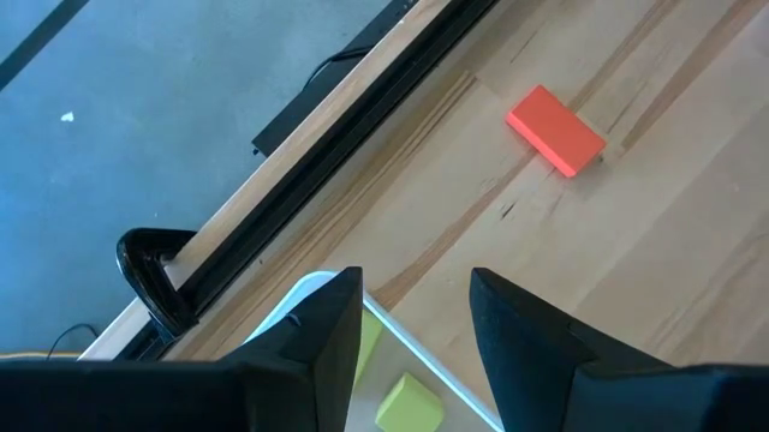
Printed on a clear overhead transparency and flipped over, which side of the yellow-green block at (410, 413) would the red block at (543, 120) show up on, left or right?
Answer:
left
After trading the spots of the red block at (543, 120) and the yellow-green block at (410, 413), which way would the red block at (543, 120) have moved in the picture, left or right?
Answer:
left
